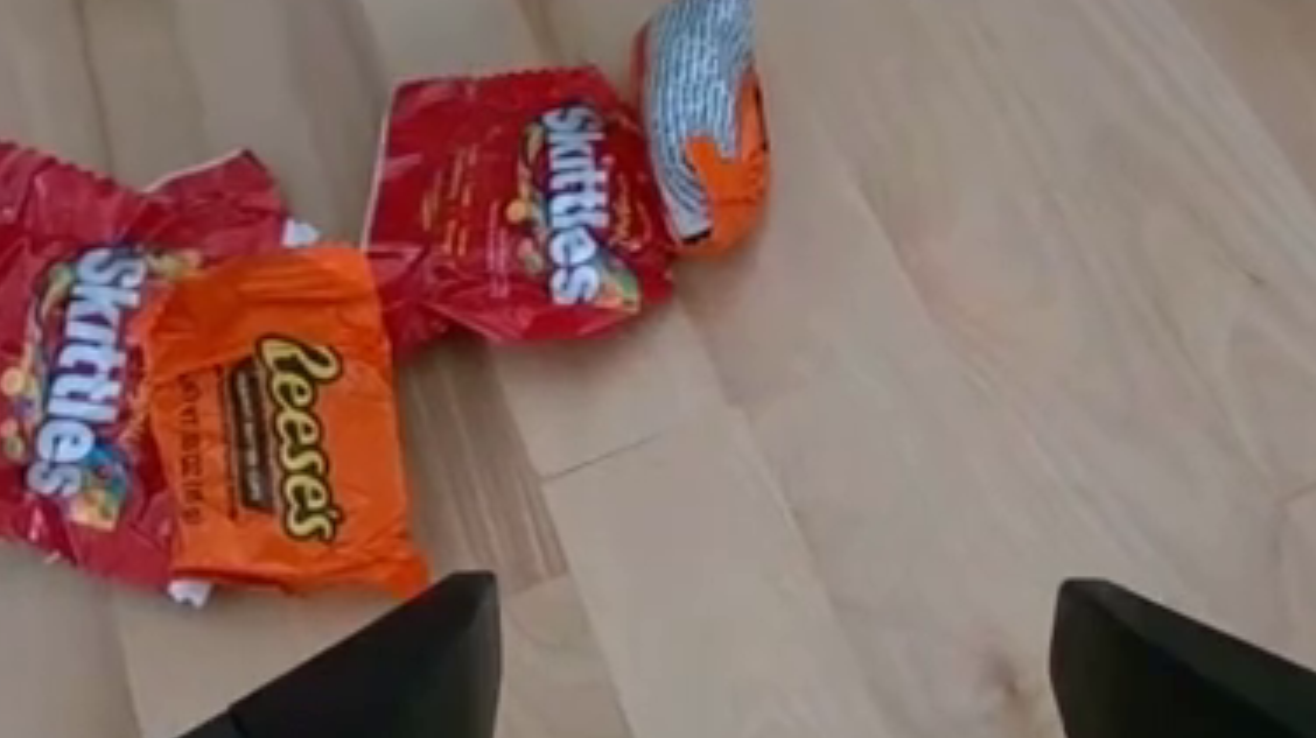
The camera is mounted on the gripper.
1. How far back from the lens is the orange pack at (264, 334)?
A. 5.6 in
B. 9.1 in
B
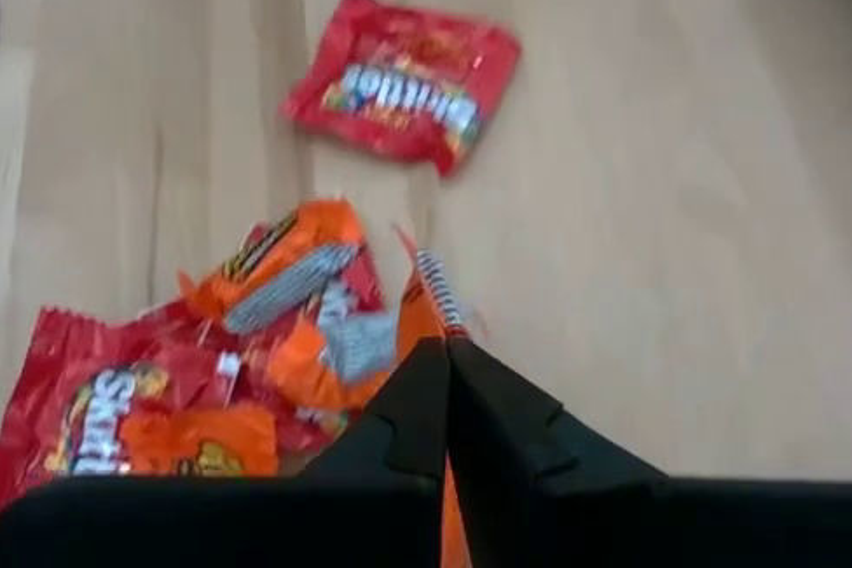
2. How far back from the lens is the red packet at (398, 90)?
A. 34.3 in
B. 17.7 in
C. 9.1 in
C
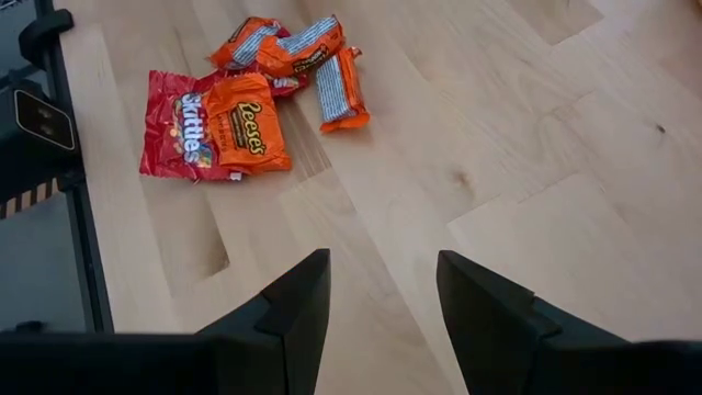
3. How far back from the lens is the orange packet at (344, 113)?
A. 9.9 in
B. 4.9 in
A
